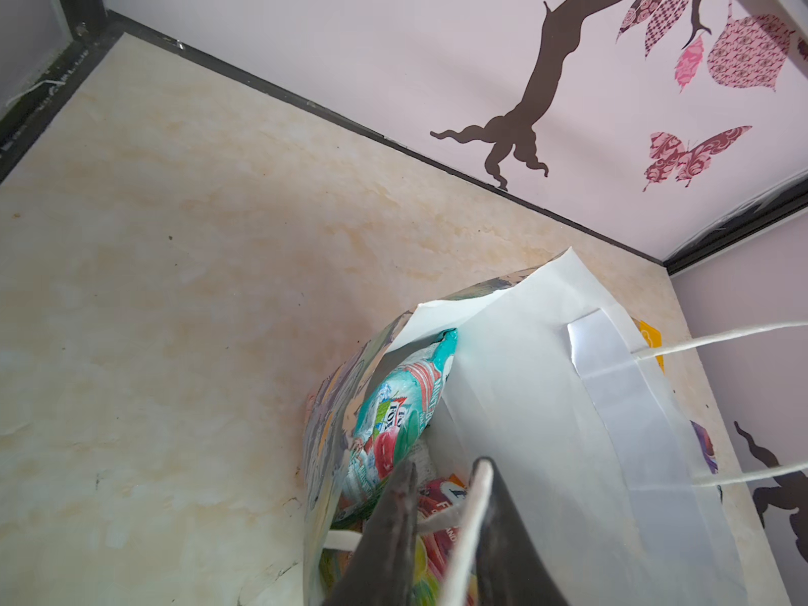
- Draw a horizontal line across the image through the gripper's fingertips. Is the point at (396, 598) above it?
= no
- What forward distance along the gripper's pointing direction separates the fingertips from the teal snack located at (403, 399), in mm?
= 134
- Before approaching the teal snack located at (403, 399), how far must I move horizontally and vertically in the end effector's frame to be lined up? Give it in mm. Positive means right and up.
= [-27, -98]
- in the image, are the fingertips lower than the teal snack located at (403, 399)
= yes
